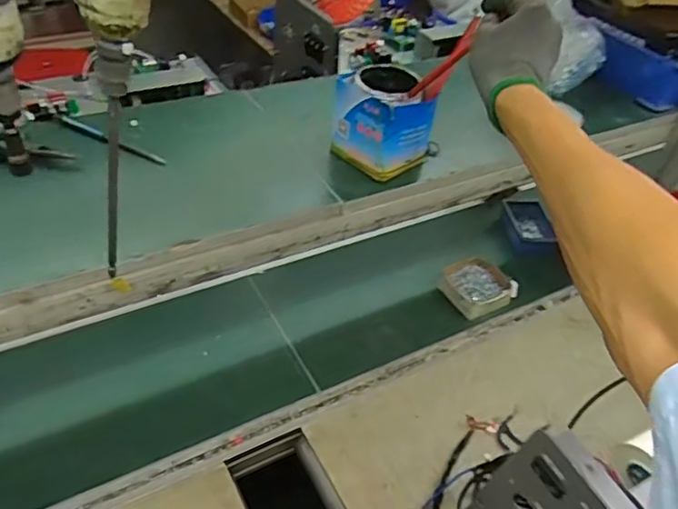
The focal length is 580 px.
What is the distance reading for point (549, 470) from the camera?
0.46 metres

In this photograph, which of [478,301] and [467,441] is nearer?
[467,441]

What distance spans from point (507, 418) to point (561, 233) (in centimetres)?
62.0

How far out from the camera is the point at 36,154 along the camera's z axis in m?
0.68

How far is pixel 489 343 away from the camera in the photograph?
1.06m

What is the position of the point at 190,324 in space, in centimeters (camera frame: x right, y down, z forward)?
(-26.3, 12.5, 102.4)

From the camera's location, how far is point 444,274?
1.17m

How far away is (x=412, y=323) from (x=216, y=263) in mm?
501

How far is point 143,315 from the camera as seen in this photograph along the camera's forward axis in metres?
0.99

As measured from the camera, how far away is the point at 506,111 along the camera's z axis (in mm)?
466

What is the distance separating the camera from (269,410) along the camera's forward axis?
3.008 ft

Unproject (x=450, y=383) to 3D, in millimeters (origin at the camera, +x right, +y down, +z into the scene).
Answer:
(192, 221, 996)

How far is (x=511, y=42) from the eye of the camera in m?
0.49

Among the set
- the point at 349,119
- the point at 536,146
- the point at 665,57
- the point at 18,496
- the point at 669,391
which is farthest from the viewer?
the point at 665,57

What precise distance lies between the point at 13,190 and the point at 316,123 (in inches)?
14.70

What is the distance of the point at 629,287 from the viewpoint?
13.05 inches

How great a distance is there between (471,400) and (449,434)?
0.08m

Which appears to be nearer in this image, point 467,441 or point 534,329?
point 467,441

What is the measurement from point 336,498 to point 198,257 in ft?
1.43

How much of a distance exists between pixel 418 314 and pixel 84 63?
802 mm

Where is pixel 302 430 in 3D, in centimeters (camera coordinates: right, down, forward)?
(-5.7, 27.4, 90.2)

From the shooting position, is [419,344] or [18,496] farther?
[419,344]

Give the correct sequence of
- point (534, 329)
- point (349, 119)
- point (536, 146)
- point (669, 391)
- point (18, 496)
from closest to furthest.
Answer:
point (669, 391) < point (536, 146) < point (349, 119) < point (18, 496) < point (534, 329)
